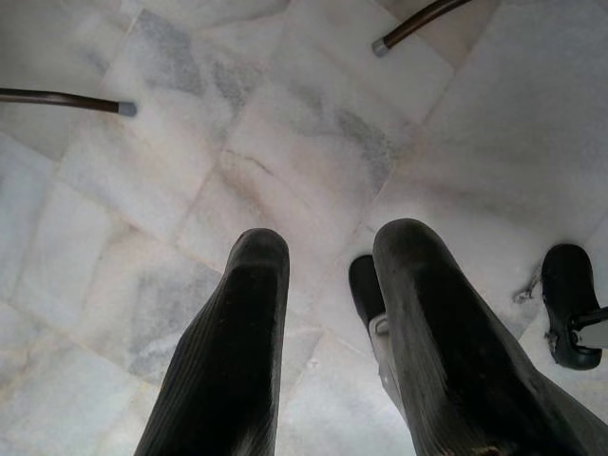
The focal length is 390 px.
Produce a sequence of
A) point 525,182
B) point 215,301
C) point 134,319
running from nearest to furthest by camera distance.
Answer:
point 215,301 < point 525,182 < point 134,319

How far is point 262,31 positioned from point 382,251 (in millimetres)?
691

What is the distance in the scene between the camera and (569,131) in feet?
2.071

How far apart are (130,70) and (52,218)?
0.318m

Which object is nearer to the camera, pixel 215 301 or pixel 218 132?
pixel 215 301

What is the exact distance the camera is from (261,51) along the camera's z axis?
683 millimetres

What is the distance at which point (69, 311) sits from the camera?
2.401ft

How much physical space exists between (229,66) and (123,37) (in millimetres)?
216

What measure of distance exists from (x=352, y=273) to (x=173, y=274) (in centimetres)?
32.4

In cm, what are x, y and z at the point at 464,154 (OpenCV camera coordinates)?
(26.3, -12.3, 64.5)

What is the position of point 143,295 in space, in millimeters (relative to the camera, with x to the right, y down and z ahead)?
(-299, 125, 712)

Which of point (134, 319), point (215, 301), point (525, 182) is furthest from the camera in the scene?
point (134, 319)

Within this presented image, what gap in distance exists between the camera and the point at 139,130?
28.09 inches

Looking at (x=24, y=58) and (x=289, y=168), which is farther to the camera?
(x=24, y=58)

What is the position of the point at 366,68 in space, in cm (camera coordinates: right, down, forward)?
(10.2, -27.2, 66.2)

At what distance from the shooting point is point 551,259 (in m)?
0.627

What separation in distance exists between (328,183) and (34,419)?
2.360ft

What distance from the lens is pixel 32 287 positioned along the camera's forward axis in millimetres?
743

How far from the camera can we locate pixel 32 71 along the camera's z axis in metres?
0.753

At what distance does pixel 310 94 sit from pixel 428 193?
0.265m

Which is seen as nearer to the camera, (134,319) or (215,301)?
(215,301)

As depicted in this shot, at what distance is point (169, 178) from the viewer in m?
0.705

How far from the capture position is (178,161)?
27.68 inches
